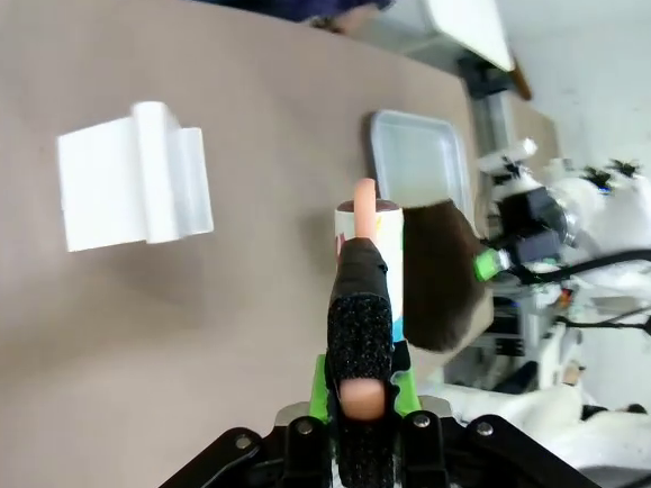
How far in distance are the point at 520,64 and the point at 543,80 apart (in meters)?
0.279

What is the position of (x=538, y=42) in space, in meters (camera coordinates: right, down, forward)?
(1.922, -1.831, 3.027)

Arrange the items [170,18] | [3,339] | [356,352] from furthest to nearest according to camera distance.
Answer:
[170,18]
[3,339]
[356,352]

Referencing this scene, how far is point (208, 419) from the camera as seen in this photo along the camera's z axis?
1.316ft

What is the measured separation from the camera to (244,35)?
44.7 cm

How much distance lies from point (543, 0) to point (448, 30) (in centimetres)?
255.9

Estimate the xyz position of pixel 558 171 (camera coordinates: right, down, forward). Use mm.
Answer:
(1392, -436, 2143)

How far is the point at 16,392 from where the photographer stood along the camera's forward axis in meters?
0.260

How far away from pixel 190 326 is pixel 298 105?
30.8 cm

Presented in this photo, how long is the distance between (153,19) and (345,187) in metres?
0.339

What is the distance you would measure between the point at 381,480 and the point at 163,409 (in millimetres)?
320

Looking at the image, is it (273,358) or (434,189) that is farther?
(434,189)

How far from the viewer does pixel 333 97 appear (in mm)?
562

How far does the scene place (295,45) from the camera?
0.509 m

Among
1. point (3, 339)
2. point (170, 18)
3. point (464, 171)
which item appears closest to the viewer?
point (3, 339)

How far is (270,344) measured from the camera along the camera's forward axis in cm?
46.9

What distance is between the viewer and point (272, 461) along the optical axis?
3.74 inches

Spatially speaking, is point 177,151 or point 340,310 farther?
point 177,151

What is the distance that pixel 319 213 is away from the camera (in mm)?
535

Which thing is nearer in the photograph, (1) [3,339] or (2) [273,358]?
(1) [3,339]

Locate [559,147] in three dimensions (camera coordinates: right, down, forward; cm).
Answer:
(170.3, -70.3, 258.0)

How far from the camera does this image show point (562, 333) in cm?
210.0

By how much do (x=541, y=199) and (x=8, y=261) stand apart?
0.563m
